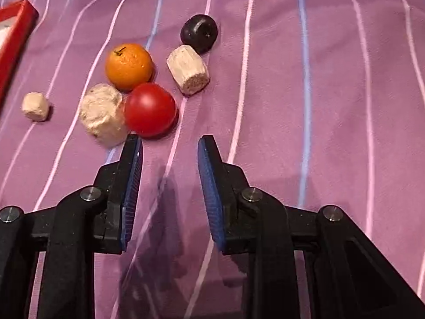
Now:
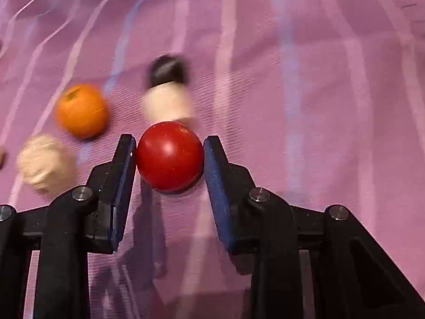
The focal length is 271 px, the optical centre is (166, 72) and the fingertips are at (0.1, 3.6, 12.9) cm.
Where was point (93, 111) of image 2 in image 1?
[139, 65]
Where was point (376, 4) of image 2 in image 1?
out of view
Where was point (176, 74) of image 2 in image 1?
[205, 32]
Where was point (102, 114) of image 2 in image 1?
[147, 67]
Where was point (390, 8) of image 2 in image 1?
out of view
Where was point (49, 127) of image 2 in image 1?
[101, 78]
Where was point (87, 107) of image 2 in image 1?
[134, 62]
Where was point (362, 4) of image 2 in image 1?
out of view
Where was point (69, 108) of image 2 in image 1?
[118, 63]
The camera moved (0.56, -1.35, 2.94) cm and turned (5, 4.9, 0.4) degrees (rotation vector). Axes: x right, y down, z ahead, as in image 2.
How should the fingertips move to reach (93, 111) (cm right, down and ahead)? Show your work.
Same point in image 1: (139, 65)
Lens distortion: too large to triangulate
Estimated depth: about 15.7 cm
Right of the camera: about -4.4 cm
Down from the camera: about 2.3 cm
Offset = (right, down, depth) - fingertips = (-4.4, 2.3, 15.7) - (0.1, 3.6, 12.9) = (-4.5, -1.3, 2.8) cm
If I closed now, would that point be between the fingertips? no
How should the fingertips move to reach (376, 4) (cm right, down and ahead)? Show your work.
Same point in image 1: out of view, so can't triangulate
Estimated depth: about 15.6 cm
Right of the camera: about 16.0 cm
Down from the camera: about -5.2 cm
Offset = (right, down, depth) - fingertips = (16.0, -5.2, 15.6) - (0.1, 3.6, 12.9) = (15.9, -8.8, 2.7) cm
If I closed now, would that point be between the fingertips? no
